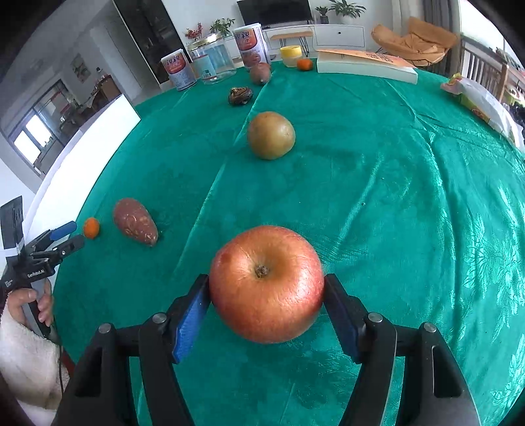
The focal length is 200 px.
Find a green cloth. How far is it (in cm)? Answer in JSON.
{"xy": [405, 193], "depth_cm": 14.7}
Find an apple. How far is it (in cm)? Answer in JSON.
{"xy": [266, 278], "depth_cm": 9.1}
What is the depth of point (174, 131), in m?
0.30
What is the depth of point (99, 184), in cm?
30.6
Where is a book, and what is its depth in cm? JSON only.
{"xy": [341, 61], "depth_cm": 26.8}
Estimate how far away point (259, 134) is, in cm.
17.4
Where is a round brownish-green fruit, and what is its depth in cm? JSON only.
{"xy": [270, 133], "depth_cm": 17.1}
